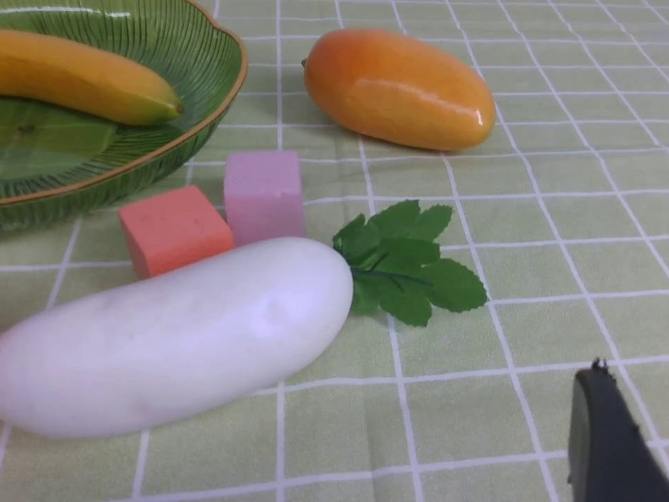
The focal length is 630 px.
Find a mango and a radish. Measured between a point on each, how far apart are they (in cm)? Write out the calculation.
Mango: at (398, 86), depth ≈ 35.4 cm
Radish: at (168, 338), depth ≈ 20.3 cm
Gap in the image plane ≈ 14.1 cm
Depth gap = 35.4 - 20.3 = 15.1 cm
Total distance = √(gap in the image plane² + depth gap²) = √(14.1² + 15.1²) = 20.7 cm
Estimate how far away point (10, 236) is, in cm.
30.3
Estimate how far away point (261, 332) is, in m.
0.215
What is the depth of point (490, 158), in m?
0.383
